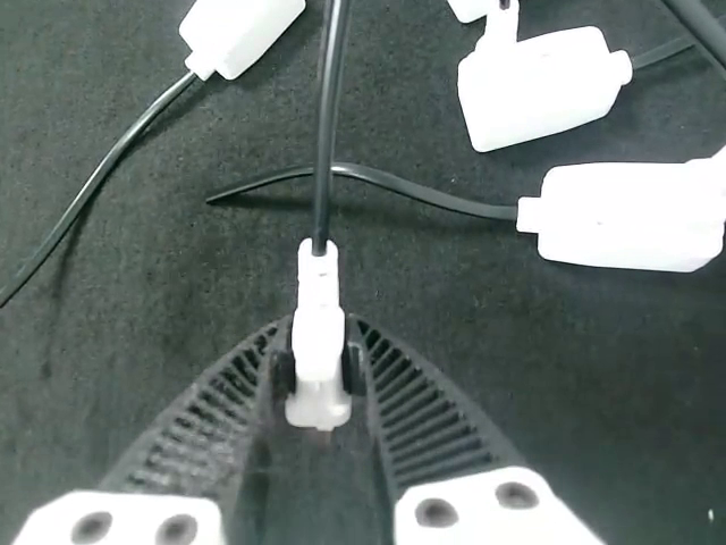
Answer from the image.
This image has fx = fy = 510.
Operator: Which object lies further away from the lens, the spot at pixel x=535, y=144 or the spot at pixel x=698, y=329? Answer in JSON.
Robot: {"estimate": "spot at pixel x=535, y=144"}
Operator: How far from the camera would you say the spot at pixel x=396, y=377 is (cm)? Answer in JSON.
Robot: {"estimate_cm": 10.8}
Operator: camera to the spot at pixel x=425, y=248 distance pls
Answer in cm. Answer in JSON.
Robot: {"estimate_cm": 18.3}
